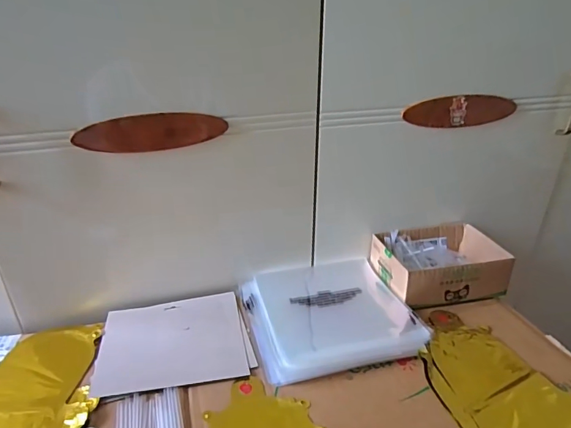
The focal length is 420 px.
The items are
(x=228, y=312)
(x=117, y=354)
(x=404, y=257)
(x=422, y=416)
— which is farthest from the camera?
(x=404, y=257)

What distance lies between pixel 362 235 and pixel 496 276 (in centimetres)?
21.8

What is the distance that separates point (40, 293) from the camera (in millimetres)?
599

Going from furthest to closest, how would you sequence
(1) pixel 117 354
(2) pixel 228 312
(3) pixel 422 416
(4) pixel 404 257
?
(4) pixel 404 257, (2) pixel 228 312, (1) pixel 117 354, (3) pixel 422 416

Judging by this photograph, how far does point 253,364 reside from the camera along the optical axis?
0.545 meters

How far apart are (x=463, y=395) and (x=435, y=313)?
0.147 metres

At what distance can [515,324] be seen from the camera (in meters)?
0.622

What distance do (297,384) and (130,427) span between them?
198 mm

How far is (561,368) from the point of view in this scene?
1.814 feet

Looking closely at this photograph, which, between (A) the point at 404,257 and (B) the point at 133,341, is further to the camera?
(A) the point at 404,257

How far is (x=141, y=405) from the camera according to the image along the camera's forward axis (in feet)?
1.594

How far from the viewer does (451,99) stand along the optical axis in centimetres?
64.4

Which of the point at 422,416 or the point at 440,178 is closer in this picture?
the point at 422,416

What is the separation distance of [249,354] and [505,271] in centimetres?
41.5

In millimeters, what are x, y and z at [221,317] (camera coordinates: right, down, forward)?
(-97, 155, 627)

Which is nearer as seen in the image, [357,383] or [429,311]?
[357,383]

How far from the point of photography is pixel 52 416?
0.472 meters

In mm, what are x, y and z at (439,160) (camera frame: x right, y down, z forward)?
(259, -90, 709)

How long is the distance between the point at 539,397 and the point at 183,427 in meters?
0.415

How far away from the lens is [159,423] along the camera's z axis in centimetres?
46.8

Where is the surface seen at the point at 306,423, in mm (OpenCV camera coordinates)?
(24, 236, 470)

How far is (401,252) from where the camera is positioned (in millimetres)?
706

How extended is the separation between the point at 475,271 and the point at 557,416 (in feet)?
0.712
